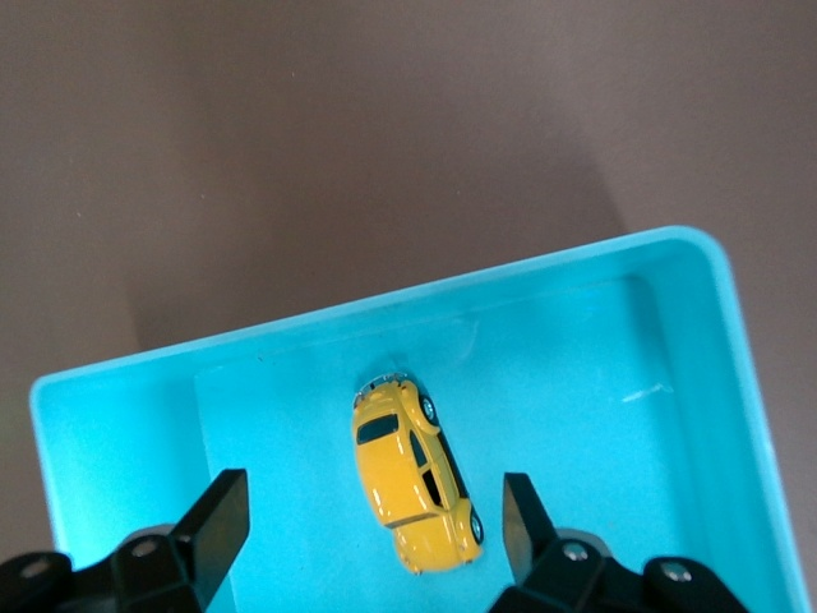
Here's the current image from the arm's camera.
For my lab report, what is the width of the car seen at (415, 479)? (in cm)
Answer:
My estimate is 5.1 cm.
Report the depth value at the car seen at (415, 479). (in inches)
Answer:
Around 10.0 in.
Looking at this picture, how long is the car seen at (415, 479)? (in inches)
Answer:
About 4.3 in.
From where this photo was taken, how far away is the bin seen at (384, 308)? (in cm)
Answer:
Roughly 22.9 cm.
